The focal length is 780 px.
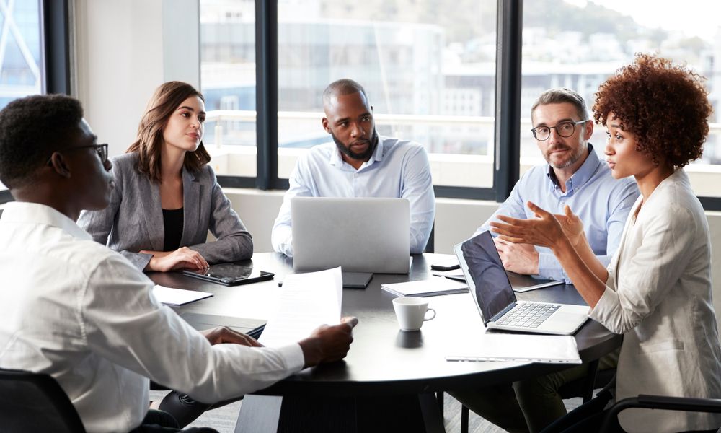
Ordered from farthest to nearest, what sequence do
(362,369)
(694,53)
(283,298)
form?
(694,53)
(283,298)
(362,369)

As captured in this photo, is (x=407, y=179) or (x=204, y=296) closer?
(x=204, y=296)

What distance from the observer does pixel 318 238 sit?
96.3 inches

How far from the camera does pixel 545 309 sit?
2.03 meters

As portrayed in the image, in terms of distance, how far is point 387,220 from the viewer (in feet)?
7.94

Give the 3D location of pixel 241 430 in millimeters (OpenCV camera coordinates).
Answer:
(-332, 595, 2172)

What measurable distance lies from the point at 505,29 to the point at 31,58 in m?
2.74

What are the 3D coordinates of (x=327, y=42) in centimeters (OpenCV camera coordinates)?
(-20, -107, 481)

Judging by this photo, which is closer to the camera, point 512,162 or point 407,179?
point 407,179

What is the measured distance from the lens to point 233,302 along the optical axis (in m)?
2.14

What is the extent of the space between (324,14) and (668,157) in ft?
10.5

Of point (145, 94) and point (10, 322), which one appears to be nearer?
point (10, 322)

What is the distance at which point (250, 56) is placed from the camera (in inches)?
193

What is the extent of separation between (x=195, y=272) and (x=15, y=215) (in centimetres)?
113

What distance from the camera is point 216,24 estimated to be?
4898 mm

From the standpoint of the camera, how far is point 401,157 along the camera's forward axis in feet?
10.6

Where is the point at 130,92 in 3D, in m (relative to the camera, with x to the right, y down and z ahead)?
(-1.35, -0.73, 4.58)

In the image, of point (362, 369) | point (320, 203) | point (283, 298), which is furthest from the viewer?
point (320, 203)

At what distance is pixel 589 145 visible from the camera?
2.89 m

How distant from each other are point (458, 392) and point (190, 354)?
58.0 inches

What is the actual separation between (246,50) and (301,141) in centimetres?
66

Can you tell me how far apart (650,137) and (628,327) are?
18.4 inches

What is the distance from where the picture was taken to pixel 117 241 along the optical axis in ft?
9.18
